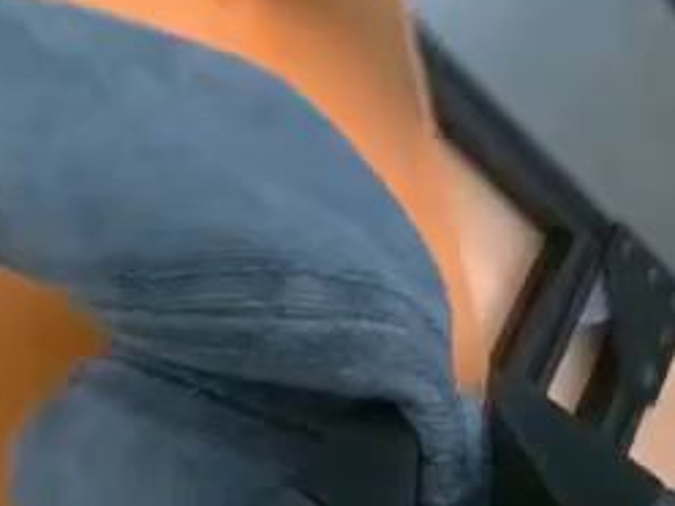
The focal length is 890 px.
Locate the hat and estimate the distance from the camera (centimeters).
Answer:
[159,254], 11.1 centimeters

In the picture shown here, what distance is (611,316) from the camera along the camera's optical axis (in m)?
0.390

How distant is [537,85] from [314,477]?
1614 millimetres

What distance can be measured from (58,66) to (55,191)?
20 mm

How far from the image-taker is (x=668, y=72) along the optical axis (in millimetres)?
1828

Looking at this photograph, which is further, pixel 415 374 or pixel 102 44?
pixel 102 44

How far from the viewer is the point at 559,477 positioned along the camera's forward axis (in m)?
0.076

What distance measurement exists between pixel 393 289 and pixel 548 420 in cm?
2.6

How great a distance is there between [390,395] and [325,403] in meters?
0.011

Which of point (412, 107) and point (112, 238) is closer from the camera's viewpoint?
point (112, 238)

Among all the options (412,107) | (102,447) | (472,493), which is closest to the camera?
(472,493)

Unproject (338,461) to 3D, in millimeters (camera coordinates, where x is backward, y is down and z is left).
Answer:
(-79, 19, 0)

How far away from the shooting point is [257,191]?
114mm

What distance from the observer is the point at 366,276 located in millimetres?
107

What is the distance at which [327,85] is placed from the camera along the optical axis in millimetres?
313

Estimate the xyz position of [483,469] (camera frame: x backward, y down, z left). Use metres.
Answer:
(-0.096, 0.024, -0.016)

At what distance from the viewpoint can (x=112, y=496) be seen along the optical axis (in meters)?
0.113

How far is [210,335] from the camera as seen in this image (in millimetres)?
110
